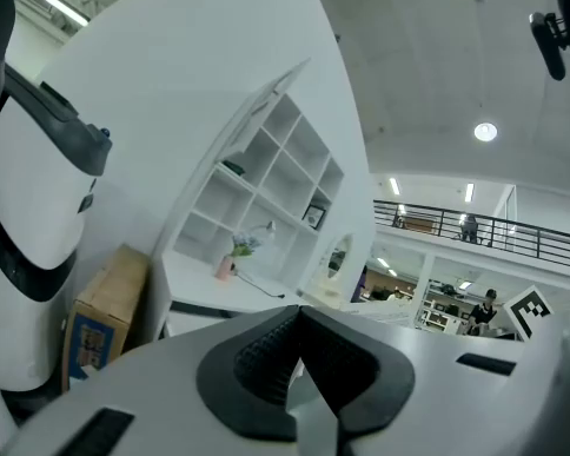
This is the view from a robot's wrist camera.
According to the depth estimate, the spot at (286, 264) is 1.54 metres from the camera.
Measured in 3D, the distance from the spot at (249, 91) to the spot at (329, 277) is 2.03 metres.
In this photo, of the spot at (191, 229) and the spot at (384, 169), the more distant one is the spot at (384, 169).
